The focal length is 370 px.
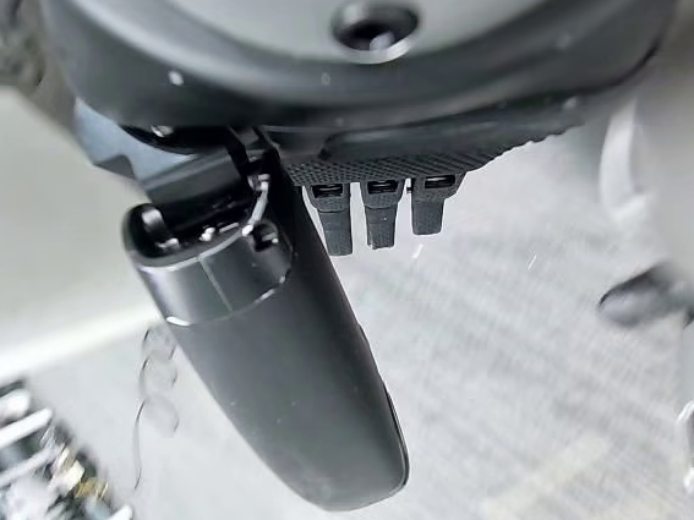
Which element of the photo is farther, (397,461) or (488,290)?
(488,290)

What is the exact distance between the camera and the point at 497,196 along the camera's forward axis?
57.6 centimetres

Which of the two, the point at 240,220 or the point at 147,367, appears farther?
the point at 147,367

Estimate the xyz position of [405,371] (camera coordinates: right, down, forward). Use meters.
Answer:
(0.116, 0.223, 0.735)

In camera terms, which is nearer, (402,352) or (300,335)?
(300,335)

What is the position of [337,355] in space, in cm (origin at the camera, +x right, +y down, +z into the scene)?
(-0.2, 2.0, 7.6)

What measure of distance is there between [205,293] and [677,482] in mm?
777

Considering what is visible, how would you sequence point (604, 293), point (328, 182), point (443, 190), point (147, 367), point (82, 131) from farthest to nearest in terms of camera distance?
point (147, 367) → point (604, 293) → point (443, 190) → point (328, 182) → point (82, 131)

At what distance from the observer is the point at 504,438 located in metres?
0.667

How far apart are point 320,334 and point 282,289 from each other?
0.013 meters

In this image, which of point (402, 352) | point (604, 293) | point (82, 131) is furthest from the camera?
point (402, 352)

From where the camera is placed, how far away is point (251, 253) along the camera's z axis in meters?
0.060

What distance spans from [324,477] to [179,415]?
1359mm

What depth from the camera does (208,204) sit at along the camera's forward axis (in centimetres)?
6.3

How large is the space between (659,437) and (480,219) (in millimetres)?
407

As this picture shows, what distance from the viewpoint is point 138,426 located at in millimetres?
1403

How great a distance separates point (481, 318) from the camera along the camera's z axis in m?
0.636

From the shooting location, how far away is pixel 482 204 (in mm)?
589

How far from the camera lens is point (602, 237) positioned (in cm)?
52.5

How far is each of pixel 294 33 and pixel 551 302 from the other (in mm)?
629

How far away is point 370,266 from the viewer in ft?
2.342

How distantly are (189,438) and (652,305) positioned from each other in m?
1.319

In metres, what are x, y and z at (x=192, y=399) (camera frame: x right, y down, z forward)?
(-0.497, 0.450, 1.153)
